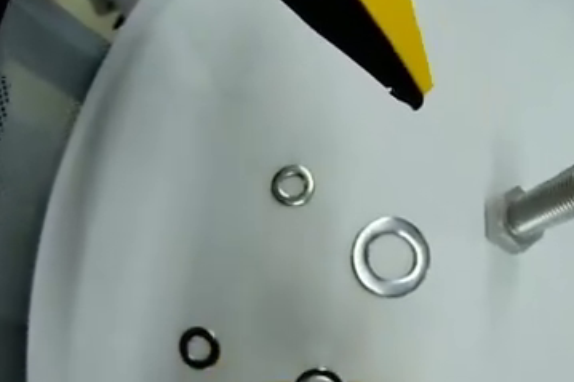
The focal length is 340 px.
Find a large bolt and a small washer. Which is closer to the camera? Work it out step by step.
Large bolt: pixel (520, 216), depth ≈ 12.7 cm
Small washer: pixel (389, 224), depth ≈ 14.9 cm
Depths: 12.7 < 14.9
Closer to the camera: large bolt
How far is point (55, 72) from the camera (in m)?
0.155
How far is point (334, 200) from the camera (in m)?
0.152
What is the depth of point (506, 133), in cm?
16.0
